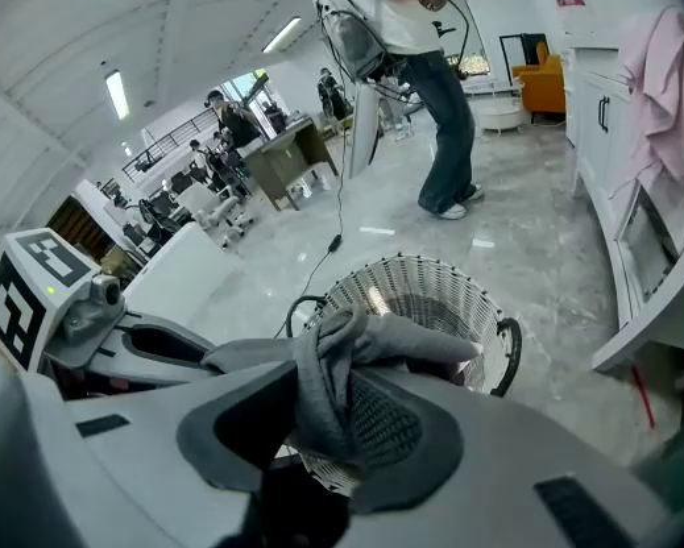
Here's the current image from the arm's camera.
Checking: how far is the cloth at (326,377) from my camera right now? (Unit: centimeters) Close to 9.1 centimetres.
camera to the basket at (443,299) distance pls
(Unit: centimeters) Its depth is about 44.4 centimetres.
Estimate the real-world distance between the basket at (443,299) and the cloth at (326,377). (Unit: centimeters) About 43.0 centimetres apart.
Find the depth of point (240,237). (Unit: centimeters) That's 226.3 centimetres.
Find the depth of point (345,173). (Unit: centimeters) 216.2 centimetres, roughly.
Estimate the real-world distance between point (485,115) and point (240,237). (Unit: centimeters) About 305.7 centimetres, straight-line.
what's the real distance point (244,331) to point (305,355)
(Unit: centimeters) Close to 119.6 centimetres.
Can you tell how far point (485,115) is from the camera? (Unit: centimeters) Roughly 142.9 centimetres from the viewpoint.
